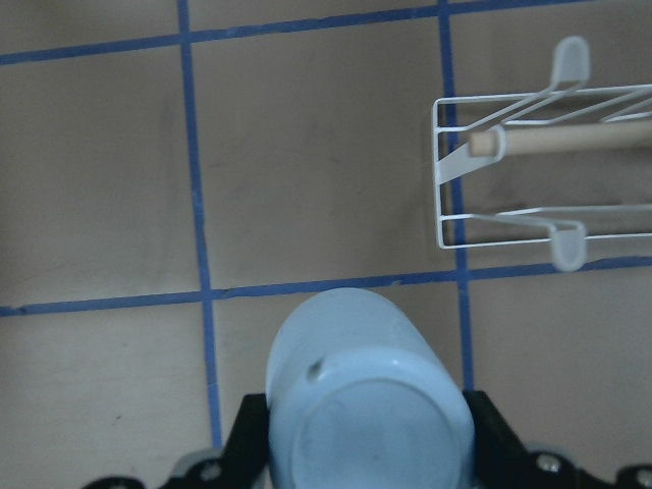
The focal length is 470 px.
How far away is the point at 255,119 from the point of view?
1.434 feet

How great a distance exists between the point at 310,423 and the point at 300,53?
0.376 metres

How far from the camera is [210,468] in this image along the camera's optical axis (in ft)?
0.356

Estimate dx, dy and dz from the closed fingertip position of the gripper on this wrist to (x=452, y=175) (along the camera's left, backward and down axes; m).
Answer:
(-0.086, -0.213, -0.112)

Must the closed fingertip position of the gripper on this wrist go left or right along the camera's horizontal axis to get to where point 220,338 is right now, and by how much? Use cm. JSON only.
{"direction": "left", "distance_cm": 11.3}

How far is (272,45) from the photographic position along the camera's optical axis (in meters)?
0.434

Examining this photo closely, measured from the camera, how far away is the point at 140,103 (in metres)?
0.441

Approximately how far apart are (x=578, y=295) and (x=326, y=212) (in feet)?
0.789

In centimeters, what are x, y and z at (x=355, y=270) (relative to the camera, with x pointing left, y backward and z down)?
(-2.5, -43.8, 2.4)

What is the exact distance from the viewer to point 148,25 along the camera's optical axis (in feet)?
1.439

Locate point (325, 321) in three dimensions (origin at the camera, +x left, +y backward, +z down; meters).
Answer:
(0.001, -0.170, 0.028)

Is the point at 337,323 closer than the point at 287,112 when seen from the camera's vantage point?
Yes

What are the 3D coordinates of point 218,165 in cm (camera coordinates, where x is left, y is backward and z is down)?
(10.2, -44.0, -7.3)

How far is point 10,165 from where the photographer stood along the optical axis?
45.0 centimetres

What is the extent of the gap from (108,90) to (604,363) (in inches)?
20.57

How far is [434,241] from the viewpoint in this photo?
433 mm

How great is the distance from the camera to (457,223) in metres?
0.431

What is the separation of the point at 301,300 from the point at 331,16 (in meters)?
0.261

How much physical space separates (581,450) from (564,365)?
0.267 feet

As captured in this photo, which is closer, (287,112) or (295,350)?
(295,350)

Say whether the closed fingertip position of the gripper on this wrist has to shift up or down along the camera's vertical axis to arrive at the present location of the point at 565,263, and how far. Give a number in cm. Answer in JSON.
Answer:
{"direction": "up", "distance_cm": 4.7}

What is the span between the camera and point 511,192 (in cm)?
42.8

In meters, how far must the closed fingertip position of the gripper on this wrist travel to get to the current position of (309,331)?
0.033

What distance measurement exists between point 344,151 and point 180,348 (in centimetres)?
24.1
